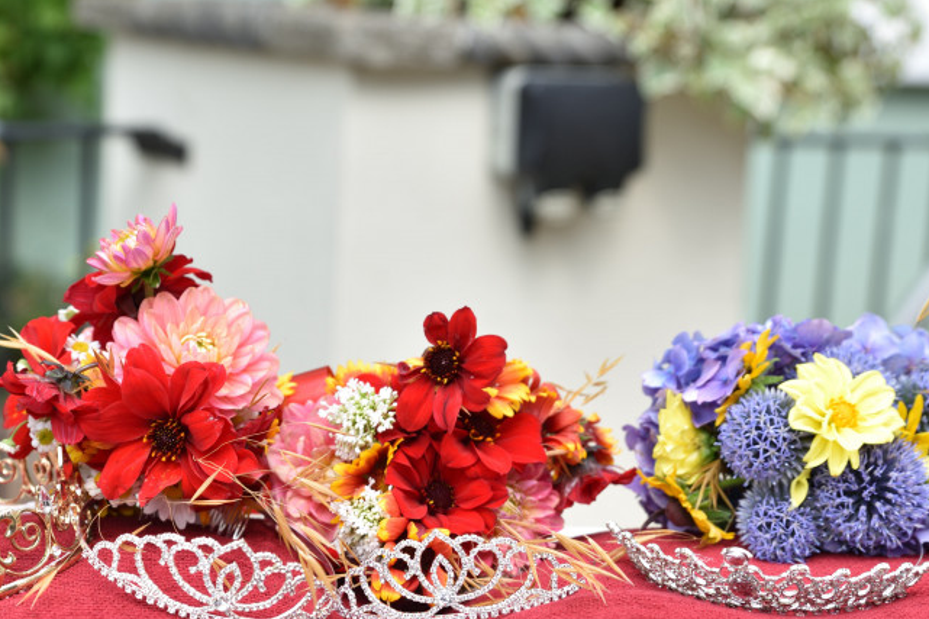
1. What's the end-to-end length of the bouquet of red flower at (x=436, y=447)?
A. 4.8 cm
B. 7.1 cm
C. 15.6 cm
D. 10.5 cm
C.
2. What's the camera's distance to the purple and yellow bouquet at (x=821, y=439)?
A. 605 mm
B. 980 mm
B.
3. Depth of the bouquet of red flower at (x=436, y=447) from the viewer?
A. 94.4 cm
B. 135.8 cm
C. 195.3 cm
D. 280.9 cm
A.
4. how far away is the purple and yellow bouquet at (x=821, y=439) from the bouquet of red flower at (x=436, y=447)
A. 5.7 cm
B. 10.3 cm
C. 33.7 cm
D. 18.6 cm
D.
